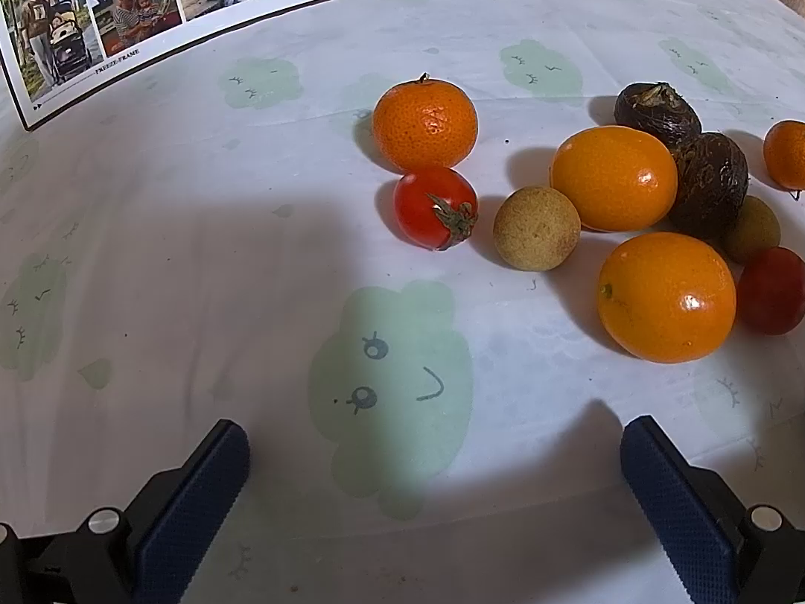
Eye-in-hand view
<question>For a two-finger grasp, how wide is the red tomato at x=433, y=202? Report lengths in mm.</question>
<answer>25 mm</answer>
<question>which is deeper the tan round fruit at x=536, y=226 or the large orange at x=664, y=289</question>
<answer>the tan round fruit</answer>
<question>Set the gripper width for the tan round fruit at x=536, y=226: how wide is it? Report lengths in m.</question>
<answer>0.027 m</answer>
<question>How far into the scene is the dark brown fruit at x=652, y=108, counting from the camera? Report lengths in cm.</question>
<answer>17.3 cm</answer>
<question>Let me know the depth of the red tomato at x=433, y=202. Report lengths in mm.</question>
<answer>135 mm</answer>
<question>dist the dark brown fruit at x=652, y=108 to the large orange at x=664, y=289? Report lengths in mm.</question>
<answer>110 mm</answer>
